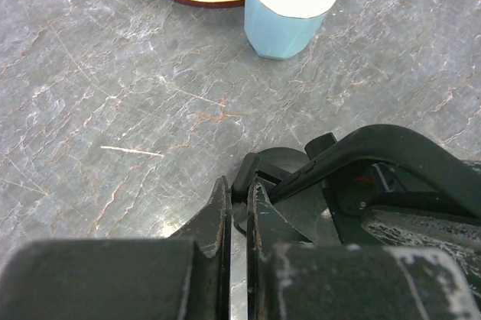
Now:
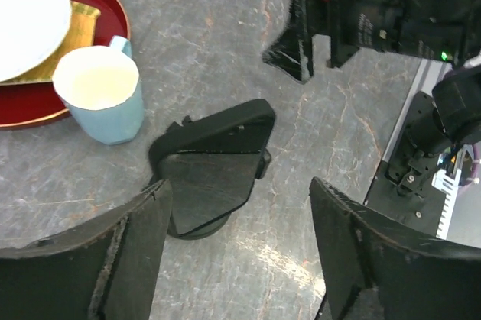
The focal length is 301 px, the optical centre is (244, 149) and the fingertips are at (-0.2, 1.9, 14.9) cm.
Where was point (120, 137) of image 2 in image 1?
[277, 53]
